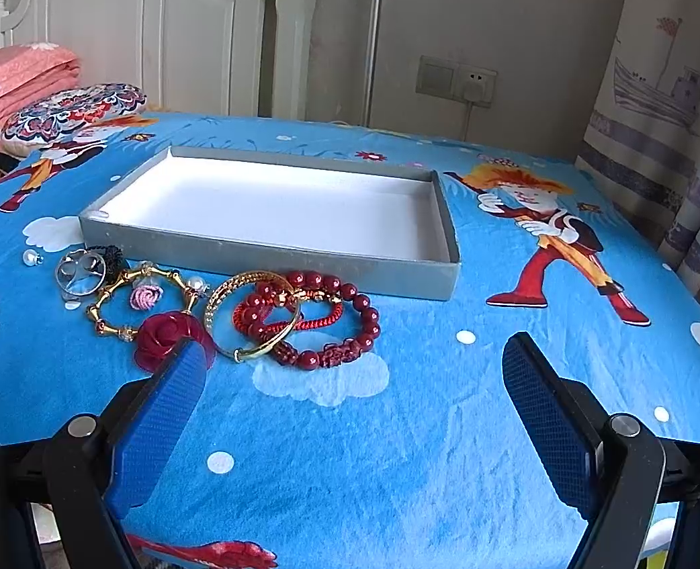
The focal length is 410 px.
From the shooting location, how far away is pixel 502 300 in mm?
301

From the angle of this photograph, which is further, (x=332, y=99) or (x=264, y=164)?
(x=332, y=99)

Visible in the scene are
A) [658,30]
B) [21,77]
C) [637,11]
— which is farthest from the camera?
[21,77]

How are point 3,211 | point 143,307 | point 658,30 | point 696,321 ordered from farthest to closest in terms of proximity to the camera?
point 658,30, point 3,211, point 696,321, point 143,307

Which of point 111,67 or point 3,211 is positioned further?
point 111,67

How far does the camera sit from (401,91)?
0.883 meters

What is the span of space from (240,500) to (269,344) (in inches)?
3.57

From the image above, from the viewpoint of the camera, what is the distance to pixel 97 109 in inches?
27.69

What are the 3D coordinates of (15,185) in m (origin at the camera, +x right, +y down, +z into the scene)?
(-0.418, -0.106, 0.381)

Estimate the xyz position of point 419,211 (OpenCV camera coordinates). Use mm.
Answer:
(68, -70, 395)

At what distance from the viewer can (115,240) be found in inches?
11.25

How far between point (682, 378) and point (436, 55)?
2.729 feet

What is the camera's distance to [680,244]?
379 mm

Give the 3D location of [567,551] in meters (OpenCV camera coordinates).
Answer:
(0.100, 0.130, 0.146)

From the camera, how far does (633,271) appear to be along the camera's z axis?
1.146ft

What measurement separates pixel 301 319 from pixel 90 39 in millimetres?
1342

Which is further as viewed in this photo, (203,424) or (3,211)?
(3,211)

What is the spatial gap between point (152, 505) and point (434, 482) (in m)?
0.132

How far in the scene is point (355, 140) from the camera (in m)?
0.567

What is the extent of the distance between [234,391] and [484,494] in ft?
0.457

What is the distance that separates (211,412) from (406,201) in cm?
28.8

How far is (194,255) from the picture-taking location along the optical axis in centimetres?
28.8

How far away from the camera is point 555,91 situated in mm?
777
